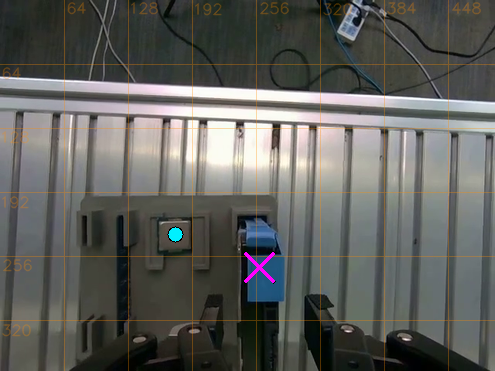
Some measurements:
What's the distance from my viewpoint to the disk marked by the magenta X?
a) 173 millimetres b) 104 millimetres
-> a) 173 millimetres
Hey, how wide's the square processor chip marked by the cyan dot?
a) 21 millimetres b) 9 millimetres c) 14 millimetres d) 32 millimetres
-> d) 32 millimetres
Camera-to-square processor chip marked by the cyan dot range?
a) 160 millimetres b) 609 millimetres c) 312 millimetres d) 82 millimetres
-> c) 312 millimetres
